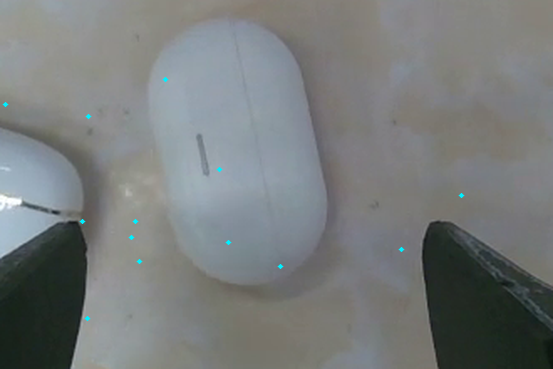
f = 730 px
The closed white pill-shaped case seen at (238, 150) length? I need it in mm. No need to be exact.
66 mm, roughly.

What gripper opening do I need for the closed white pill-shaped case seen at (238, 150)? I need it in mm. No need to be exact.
I'd estimate 38 mm.

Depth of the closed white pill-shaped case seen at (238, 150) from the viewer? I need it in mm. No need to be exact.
Somewhere near 174 mm.

